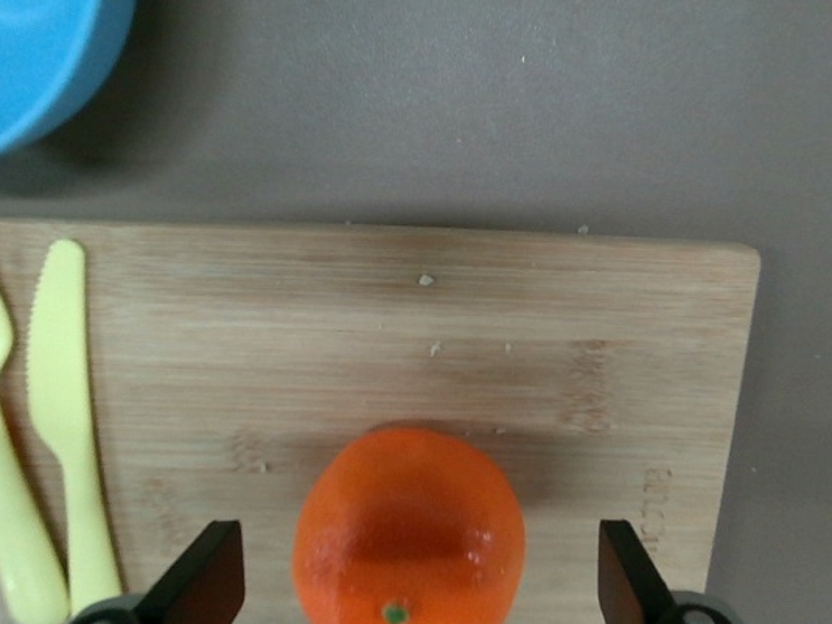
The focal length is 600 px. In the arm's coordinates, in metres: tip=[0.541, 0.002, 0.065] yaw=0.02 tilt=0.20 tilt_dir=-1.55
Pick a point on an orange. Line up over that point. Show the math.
Orange: pixel (409, 543)
Going straight down, the gripper lands at: (424, 513)
Gap right in the image ≈ -0.004 m
Gap up in the image ≈ -0.007 m
Image right, in the arm's axes = (cos(yaw), sin(yaw)) = (cos(0.02), sin(0.02)) = (1.000, 0.020)
Image up, in the arm's axes = (-sin(yaw), cos(yaw)) = (-0.020, 1.000)
Move = gap right × image right + gap up × image up = -0.004 × (1.000, 0.020) + (-0.007) × (-0.020, 1.000) = (-0.004, -0.007) m
New position = tip + move = (0.541, 0.002) + (-0.004, -0.007) = (0.537, -0.005) m
Distance to move = √((-0.004)² + (-0.007)²) = 0.008 m
Lined up before moving (within 0.02 m)? 0.008 < 0.02, so yes
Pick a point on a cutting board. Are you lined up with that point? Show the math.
Cutting board: pixel (582, 357)
Going straight down, the gripper lands at: (424, 513)
Gap right in the image ≈ 0.055 m
Gap up in the image ≈ 0.028 m
Image right, in the arm's axes = (cos(yaw), sin(yaw)) = (cos(0.02), sin(0.02)) = (1.000, 0.020)
Image up, in the arm's axes = (-sin(yaw), cos(yaw)) = (-0.020, 1.000)
Move = gap right × image right + gap up × image up = 0.055 × (1.000, 0.020) + 0.028 × (-0.020, 1.000) = (0.054, 0.029) m
New position = tip + move = (0.541, 0.002) + (0.054, 0.029) = (0.595, 0.031) m
Distance to move = √(0.054² + 0.029²) = 0.061 m
Lined up (within 0.02 m)? 0.061 ≥ 0.02, so no
